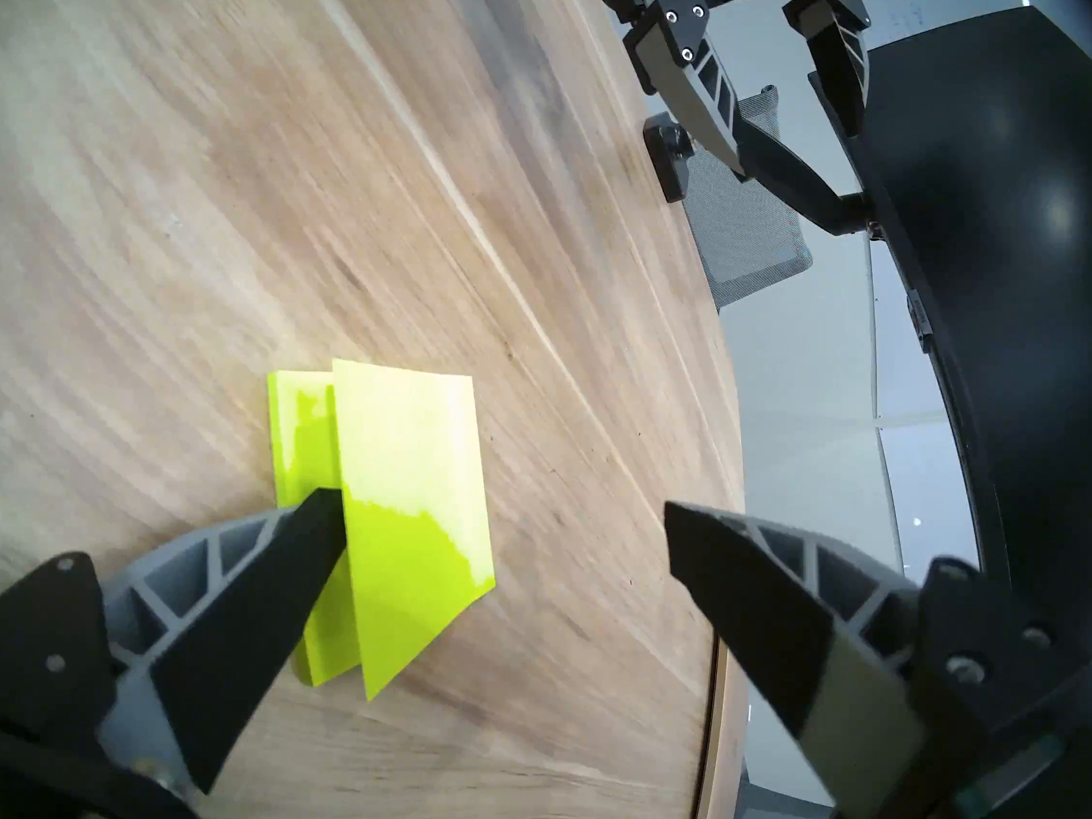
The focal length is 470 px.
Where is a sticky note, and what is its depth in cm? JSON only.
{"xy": [408, 433], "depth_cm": 13.9}
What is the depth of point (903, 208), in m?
0.363
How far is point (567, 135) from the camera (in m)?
0.312
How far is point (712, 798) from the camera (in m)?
0.353
